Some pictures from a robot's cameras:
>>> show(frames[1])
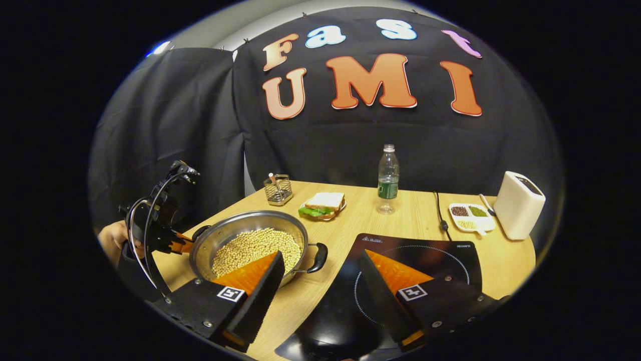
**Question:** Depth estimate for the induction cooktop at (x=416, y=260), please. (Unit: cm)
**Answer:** 22.0 centimeters

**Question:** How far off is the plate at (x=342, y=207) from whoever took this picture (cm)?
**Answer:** 52.6 centimeters

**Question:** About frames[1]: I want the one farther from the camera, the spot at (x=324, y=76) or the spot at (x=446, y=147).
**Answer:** the spot at (x=324, y=76)

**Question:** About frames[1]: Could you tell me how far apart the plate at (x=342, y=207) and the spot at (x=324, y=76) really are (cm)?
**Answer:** 64.5 centimeters

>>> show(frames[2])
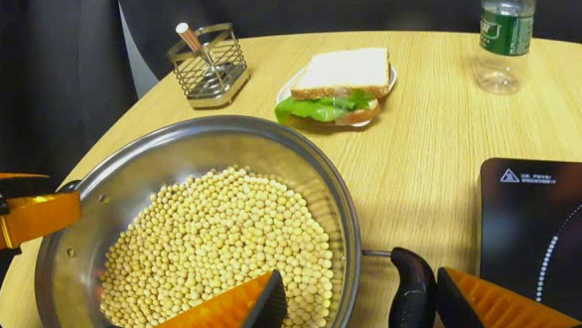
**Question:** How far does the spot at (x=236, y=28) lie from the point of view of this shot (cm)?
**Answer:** 69.3 centimeters

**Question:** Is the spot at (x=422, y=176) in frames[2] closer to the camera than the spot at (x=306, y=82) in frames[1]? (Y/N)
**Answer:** Y

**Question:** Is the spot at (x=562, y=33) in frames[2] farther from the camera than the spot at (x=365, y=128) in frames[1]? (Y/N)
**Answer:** N

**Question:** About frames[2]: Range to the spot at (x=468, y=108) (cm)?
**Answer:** 31.8 centimeters

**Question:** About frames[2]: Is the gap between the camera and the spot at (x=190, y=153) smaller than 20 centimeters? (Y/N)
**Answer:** N

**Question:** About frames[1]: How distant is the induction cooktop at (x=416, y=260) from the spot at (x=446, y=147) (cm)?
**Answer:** 55.5 centimeters

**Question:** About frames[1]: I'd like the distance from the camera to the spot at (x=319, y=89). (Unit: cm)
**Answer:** 62.0 centimeters

